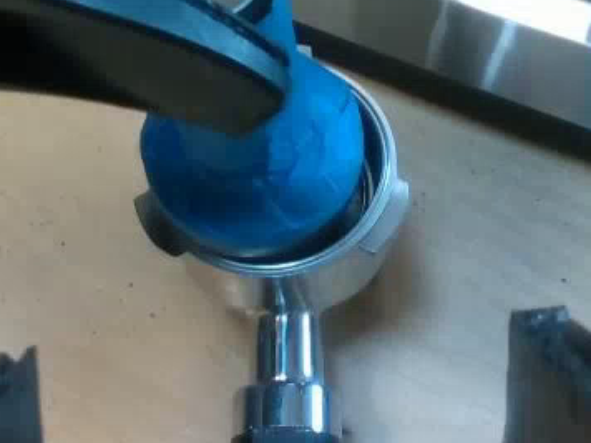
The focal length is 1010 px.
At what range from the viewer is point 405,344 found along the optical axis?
0.282 m

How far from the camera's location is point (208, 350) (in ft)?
0.940

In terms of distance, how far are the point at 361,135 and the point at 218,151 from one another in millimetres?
35

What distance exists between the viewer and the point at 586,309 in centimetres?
28.4

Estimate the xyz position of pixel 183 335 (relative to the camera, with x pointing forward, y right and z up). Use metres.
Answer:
(0.290, -0.032, -0.033)

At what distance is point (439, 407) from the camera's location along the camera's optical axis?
0.272 meters

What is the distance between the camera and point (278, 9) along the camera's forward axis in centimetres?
17.6

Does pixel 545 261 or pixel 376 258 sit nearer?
pixel 376 258

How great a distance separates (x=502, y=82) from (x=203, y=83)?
5.79 inches

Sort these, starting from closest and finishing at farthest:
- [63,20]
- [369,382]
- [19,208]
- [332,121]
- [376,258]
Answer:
[63,20] < [332,121] < [376,258] < [369,382] < [19,208]

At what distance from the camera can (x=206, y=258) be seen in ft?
0.766

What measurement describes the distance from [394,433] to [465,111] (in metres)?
0.111

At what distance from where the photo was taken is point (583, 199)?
0.994ft

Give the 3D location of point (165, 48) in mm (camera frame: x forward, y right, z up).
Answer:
(155, -20, 27)

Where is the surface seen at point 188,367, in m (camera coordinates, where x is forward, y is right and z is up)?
(0.284, -0.030, -0.041)

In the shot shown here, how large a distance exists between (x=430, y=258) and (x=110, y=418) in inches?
3.99

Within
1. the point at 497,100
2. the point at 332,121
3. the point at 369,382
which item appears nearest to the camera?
the point at 332,121

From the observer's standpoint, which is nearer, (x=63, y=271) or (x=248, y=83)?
(x=248, y=83)

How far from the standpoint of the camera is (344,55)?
0.329 m

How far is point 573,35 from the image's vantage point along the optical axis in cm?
27.1

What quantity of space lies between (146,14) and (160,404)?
0.152 m

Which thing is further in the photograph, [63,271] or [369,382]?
[63,271]

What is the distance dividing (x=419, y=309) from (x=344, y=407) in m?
0.036
